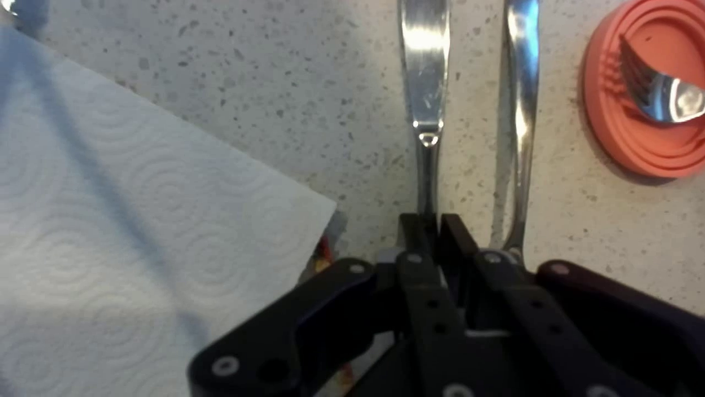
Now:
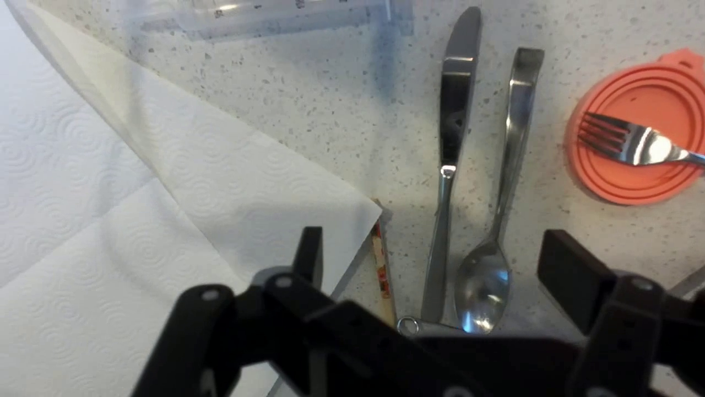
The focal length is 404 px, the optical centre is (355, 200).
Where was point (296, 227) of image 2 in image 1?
[156, 263]
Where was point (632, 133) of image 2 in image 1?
[658, 78]
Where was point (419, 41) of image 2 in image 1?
out of view
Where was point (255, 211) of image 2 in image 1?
[57, 233]
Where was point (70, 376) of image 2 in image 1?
out of view
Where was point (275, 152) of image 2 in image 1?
[109, 103]
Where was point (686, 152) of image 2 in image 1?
out of view
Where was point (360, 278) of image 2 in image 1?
hidden
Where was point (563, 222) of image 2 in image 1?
[590, 214]
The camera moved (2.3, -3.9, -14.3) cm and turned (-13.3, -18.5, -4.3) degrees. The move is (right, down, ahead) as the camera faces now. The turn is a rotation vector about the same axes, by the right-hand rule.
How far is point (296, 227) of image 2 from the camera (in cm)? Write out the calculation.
Match in image 1: (156, 263)
Lens distortion: small
With the camera's turn undone = (156, 263) rotated by (13.3, 18.5, 4.3) degrees = (301, 158)
Shift in y = 158 - 227 = -69 px
Pixels from centre = 158 - 200 = -42 px
Depth = (focal length · move down - pixels from centre · move ahead) / shift = (404 · (-3.9) - (-42) · (-14.3)) / (-69) = (-1575.6 - 600.6) / (-69) = -2176.2 / (-69) = 31.5 cm
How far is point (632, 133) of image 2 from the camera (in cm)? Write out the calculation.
Match in image 1: (658, 78)
Lens distortion: small
With the camera's turn undone = (658, 78) rotated by (13.3, 18.5, 4.3) degrees = (1033, -76)
Shift in x = 1033 - 632 = 401 px
Pixels from centre = 1033 - 355 = 678 px
Depth = (focal length · move right - pixels from centre · move ahead) / shift = (404 · 2.3 - 678 · (-14.3)) / 401 = (929.2 - (-9695.4)) / 401 = 10624.6 / 401 = 26.5 cm
